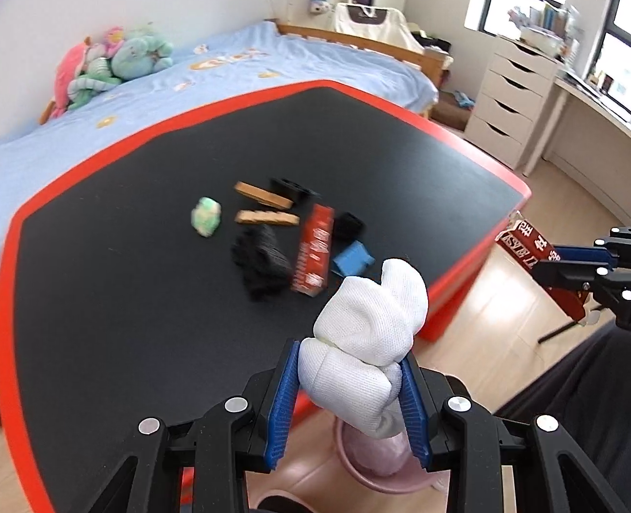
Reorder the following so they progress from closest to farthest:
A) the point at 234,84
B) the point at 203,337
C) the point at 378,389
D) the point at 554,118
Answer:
the point at 378,389, the point at 203,337, the point at 234,84, the point at 554,118

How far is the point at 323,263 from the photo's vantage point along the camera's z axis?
241 mm

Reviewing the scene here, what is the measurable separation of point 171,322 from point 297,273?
4.42 inches

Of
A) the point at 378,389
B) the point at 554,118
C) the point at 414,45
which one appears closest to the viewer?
the point at 378,389

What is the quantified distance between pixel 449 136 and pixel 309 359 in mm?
470

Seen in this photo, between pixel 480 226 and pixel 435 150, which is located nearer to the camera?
pixel 480 226

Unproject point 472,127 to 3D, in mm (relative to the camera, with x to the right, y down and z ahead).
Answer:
(848, -738, 1388)

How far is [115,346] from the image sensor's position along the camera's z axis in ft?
0.66

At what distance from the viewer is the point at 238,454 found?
6.2cm

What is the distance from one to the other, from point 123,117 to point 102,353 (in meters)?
0.78

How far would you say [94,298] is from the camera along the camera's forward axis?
0.746ft

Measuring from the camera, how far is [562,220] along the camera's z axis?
3.536 feet

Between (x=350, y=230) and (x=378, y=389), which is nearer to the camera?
(x=378, y=389)

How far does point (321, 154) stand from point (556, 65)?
53.62 inches

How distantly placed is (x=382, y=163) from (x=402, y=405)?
0.33 meters

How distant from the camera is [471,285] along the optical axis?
21.18 inches

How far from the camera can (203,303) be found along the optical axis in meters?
0.23

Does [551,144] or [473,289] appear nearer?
[473,289]

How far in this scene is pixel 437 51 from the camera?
77.5 centimetres

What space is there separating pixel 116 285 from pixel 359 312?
244 millimetres

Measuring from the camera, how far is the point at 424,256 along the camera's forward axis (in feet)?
0.87

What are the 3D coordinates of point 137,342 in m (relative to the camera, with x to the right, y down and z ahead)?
(-0.146, 0.066, 0.204)

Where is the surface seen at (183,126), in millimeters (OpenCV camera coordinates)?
(-229, -222, 441)
